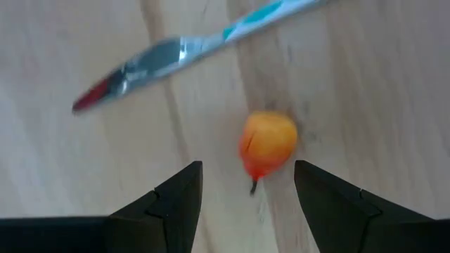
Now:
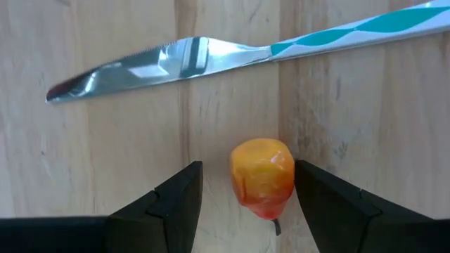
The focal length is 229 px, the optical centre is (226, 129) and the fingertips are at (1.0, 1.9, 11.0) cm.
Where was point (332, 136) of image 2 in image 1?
[294, 96]
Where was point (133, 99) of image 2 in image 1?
[134, 99]
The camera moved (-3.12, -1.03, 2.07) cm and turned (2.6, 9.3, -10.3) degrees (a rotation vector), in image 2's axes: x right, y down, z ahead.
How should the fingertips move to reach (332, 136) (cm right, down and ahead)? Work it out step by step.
Same point in image 1: (294, 96)
Lens distortion: small
Corrected for the turn = (294, 96) rotated by (-2.6, -9.3, 10.3) degrees = (259, 116)
Shift in x = 259 - 332 = -73 px
Pixels from centre = 259 - 226 = 33 px
Depth = (focal length * move right - pixels from centre * move ahead) / shift = (229 * (-3.12) - 33 * 2.07) / (-73) = (-714.48 - 68.31) / (-73) = -782.79 / (-73) = 10.7 cm
Right of the camera = (x - centre x) * depth / focal length = (332 - 226) * 10.7 / 229 = 5.0 cm
Down from the camera = (y - centre y) * depth / focal length = (136 - 129) * 10.7 / 229 = 0.3 cm
Offset = (right, down, depth) - fingertips = (5.0, 0.3, 10.7) - (1.0, 1.9, 11.0) = (4.0, -1.6, -0.3) cm
Between the fingers? maybe
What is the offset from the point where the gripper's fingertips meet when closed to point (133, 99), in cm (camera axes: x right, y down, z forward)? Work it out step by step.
Same point in image 1: (134, 99)
Lens distortion: small
Corrected for the turn = (134, 99) rotated by (-2.6, -9.3, 10.3) degrees = (95, 87)
Shift in x = 95 - 133 = -38 px
Pixels from centre = 95 - 226 = -131 px
Depth = (focal length * move right - pixels from centre * move ahead) / shift = (229 * (-3.12) - (-131) * 2.07) / (-38) = (-714.48 - (-271.17)) / (-38) = -443.31 / (-38) = 11.7 cm
Right of the camera = (x - centre x) * depth / focal length = (133 - 226) * 11.7 / 229 = -4.8 cm
Down from the camera = (y - centre y) * depth / focal length = (99 - 129) * 11.7 / 229 = -1.5 cm
Offset = (right, down, depth) - fingertips = (-4.8, -1.5, 11.7) - (1.0, 1.9, 11.0) = (-5.8, -3.4, 0.7) cm
Between the fingers? no
